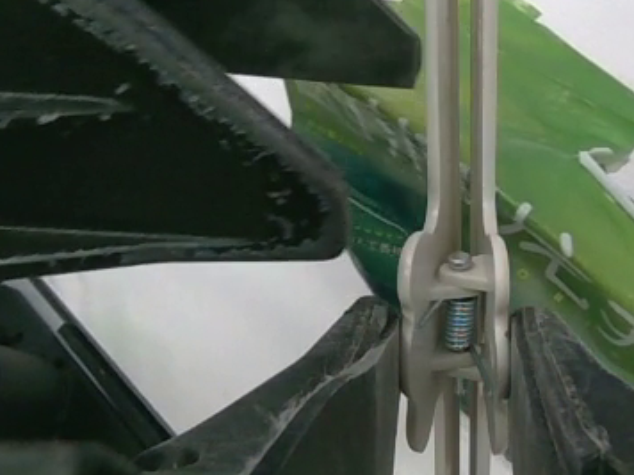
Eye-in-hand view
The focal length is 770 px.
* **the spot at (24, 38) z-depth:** 11.1 centimetres
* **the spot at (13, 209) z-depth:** 12.5 centimetres
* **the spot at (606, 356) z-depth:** 24.6 centimetres
